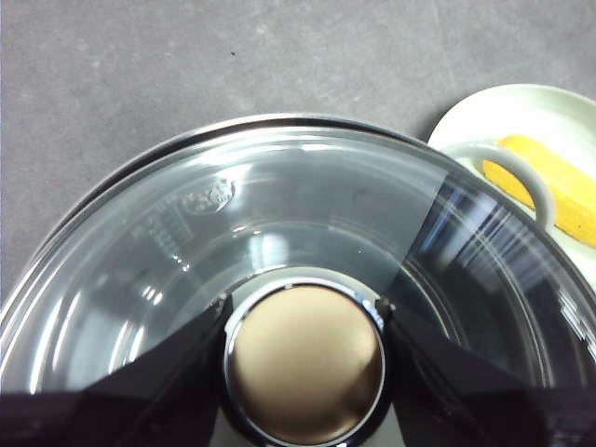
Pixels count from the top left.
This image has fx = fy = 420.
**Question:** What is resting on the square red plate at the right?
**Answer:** The plate at the right isn't red or square; it is pale and rounded, with a yellow object on it.

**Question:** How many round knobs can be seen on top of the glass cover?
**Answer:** There is one round knob.

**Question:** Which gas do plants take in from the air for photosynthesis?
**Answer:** Carbon dioxide

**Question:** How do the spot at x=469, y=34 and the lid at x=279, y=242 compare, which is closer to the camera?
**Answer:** lid at x=279, y=242

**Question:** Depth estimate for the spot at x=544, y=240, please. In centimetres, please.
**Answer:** 16.9

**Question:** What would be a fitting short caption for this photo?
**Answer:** Close-up of a cookware lid

